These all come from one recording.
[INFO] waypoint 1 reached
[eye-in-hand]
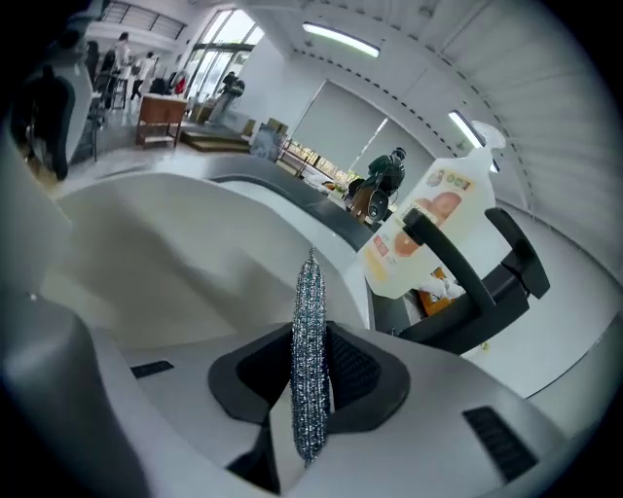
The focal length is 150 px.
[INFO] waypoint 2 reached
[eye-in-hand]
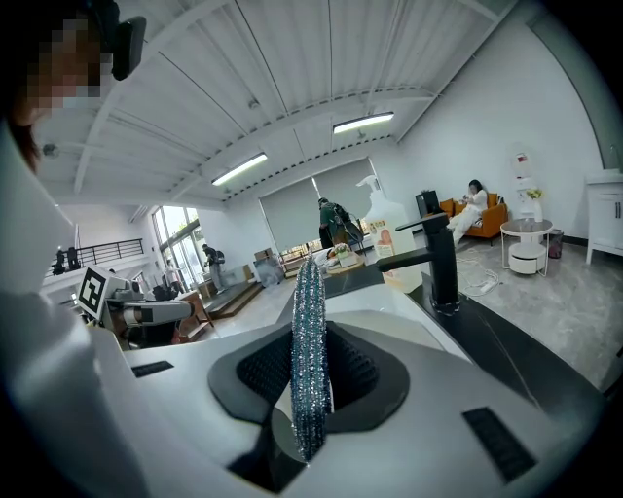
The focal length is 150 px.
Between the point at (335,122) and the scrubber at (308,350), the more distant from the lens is the point at (335,122).
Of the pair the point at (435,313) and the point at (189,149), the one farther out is the point at (189,149).
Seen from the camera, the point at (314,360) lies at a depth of 7.4 cm.
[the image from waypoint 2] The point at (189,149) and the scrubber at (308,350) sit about 291.8 cm from each other.
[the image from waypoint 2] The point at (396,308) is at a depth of 32.2 cm.
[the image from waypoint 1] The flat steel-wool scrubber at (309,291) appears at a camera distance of 10.2 cm.
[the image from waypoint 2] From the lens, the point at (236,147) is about 203.5 cm away.
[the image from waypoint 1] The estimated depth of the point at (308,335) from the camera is 8.7 cm.
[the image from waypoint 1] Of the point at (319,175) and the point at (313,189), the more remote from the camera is the point at (319,175).
